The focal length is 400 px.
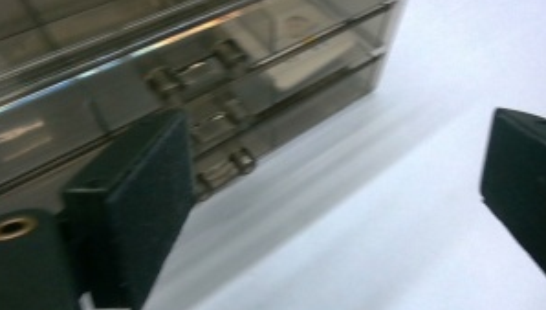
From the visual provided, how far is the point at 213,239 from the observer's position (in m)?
0.20

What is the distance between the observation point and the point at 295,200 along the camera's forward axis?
0.697 feet

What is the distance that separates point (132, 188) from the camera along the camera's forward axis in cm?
7.9

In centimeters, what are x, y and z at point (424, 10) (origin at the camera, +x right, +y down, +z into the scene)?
(12.1, -11.6, 30.6)

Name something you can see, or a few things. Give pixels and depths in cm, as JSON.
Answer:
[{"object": "drawer handle", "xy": [195, 74], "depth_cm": 14.5}]

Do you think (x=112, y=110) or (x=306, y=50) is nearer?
(x=112, y=110)

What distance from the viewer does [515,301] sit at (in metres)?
0.18

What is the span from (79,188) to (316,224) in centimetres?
14.6

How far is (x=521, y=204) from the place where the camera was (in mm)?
84

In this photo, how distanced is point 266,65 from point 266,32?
1.7 cm

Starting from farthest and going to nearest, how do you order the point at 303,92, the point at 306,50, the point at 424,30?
1. the point at 424,30
2. the point at 303,92
3. the point at 306,50

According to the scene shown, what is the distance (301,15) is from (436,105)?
0.13 m

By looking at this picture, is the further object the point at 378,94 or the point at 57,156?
the point at 378,94

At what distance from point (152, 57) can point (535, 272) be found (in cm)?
20.3

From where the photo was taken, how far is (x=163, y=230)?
9.3 centimetres

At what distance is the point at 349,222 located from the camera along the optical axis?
206 mm

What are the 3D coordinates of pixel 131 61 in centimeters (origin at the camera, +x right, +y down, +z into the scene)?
(-4.3, -2.9, 12.6)

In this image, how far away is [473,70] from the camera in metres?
0.27
